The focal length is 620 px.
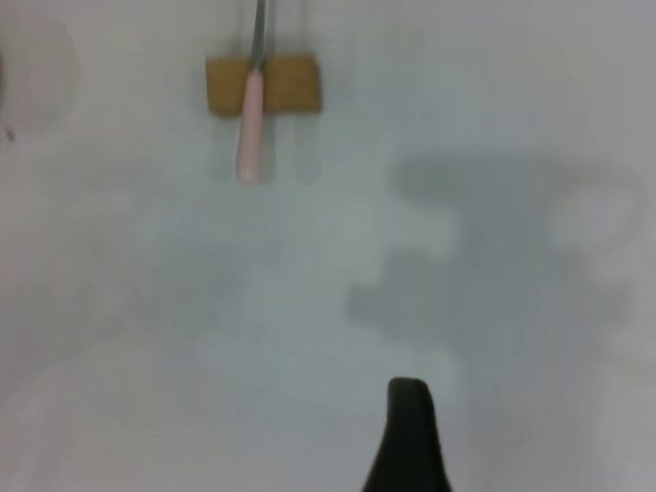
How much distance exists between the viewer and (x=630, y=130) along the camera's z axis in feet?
1.19

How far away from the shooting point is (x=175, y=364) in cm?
38.4

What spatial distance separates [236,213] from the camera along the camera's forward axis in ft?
1.24

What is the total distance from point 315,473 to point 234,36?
0.882ft

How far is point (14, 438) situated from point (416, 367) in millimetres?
254

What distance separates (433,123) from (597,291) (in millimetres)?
137

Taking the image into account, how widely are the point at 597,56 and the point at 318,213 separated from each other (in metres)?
0.18

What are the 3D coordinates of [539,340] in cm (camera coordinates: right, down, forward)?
(12.8, 5.3, 37.0)

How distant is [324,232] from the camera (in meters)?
0.38

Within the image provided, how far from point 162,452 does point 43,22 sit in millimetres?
273

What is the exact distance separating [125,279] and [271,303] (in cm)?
9.1

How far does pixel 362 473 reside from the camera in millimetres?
382

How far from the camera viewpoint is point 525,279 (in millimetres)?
368

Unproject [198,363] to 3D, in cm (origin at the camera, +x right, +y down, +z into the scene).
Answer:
(-7.6, 6.9, 38.4)

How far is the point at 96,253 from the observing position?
0.38 metres

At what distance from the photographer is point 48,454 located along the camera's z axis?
39.3 centimetres

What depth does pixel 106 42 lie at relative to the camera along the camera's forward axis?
14.95 inches

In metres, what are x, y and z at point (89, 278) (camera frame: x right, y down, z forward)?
(-0.143, 0.017, 0.385)
